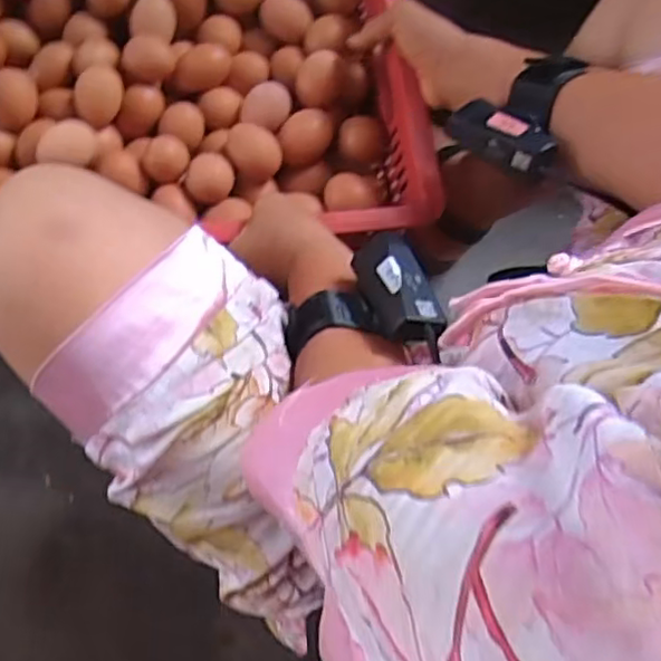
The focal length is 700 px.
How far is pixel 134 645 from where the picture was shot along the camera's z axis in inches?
28.68

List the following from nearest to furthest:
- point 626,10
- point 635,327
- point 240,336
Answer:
1. point 635,327
2. point 240,336
3. point 626,10

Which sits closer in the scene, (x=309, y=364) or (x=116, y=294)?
(x=116, y=294)

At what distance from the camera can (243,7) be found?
65.2cm

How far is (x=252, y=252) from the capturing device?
0.514 m

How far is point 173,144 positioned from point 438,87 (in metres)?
0.228

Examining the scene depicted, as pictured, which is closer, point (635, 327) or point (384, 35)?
point (635, 327)

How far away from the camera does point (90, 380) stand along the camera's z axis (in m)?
0.354

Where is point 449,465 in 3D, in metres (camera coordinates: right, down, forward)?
(0.026, 0.030, 0.183)

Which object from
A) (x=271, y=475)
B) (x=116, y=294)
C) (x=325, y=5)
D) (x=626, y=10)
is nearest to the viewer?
(x=271, y=475)

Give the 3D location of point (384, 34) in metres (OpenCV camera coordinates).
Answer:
(0.045, -0.251, 0.576)

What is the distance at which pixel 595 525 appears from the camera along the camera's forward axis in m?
0.146

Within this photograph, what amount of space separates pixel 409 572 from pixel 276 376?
25.5cm

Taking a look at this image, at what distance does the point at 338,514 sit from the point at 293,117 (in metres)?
0.484

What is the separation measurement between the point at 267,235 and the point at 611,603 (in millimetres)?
403

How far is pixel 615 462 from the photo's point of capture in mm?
146

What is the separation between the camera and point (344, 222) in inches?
21.81

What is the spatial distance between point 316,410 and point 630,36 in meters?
0.427

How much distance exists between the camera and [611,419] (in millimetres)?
160

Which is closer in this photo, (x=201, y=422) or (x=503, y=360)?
(x=503, y=360)

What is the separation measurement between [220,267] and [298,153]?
0.834 feet

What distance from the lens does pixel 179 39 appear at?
0.647 m

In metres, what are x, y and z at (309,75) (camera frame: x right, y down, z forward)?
(-0.019, -0.240, 0.635)
